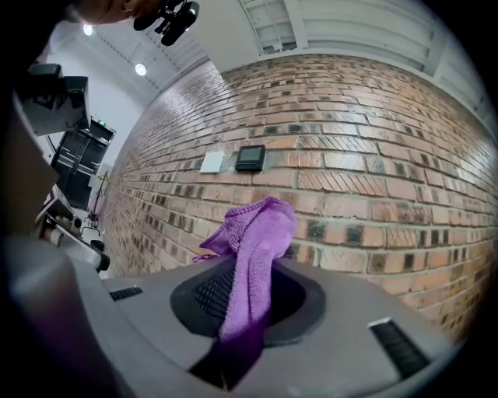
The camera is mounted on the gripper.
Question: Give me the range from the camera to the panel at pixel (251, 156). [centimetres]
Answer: about 35.5 cm

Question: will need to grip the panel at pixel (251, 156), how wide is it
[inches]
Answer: about 3.5 in

